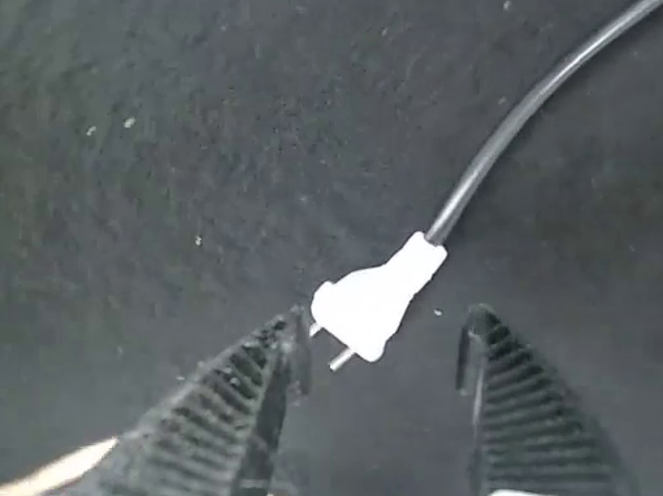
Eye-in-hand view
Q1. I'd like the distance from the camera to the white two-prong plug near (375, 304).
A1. 17.1 cm.

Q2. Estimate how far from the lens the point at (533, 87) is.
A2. 14.6 cm.

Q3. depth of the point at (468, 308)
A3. 17.2 cm.

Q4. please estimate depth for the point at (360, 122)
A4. 15.1 cm.

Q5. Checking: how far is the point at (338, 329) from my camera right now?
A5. 17.6 cm.

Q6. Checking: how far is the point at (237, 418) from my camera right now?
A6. 9.6 cm.

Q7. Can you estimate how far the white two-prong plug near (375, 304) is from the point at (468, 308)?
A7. 2.8 cm.

